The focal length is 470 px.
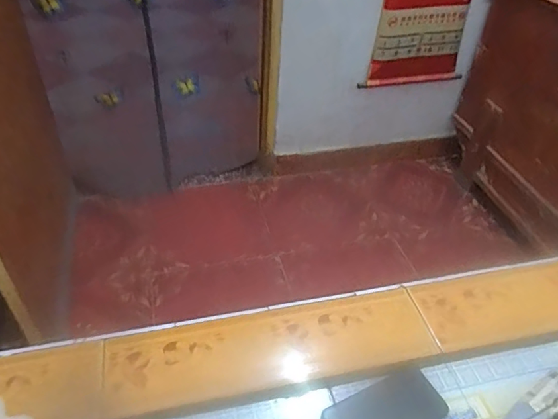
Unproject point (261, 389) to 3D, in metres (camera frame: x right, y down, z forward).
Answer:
(-0.027, 0.261, 0.682)

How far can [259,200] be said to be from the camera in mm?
2243

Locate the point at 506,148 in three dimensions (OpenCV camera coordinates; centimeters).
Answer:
(101.3, -27.2, 214.3)

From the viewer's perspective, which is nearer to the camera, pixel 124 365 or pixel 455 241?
pixel 124 365

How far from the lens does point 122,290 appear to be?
1.769 meters

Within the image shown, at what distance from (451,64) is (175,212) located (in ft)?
4.807

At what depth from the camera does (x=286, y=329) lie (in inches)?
29.65

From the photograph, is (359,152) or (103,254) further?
(359,152)

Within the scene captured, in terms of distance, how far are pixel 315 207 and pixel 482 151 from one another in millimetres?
856

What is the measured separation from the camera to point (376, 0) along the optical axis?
6.535 ft

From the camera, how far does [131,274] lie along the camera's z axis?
182.5 centimetres

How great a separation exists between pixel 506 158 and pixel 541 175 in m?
0.229

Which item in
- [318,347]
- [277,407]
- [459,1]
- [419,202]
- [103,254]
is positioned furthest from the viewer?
[419,202]

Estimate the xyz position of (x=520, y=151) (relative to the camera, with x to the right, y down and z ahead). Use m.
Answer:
(1.036, -0.250, 2.067)

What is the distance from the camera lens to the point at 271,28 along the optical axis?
2.012 m

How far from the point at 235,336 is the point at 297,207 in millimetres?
1523

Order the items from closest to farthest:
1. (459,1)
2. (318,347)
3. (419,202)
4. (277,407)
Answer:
(277,407)
(318,347)
(459,1)
(419,202)

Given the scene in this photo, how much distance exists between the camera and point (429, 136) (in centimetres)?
251.7

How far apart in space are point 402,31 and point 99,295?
166.7 centimetres

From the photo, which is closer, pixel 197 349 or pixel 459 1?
pixel 197 349

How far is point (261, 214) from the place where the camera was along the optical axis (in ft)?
7.036

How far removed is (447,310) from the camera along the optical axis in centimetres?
79.9

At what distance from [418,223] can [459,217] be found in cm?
19.7
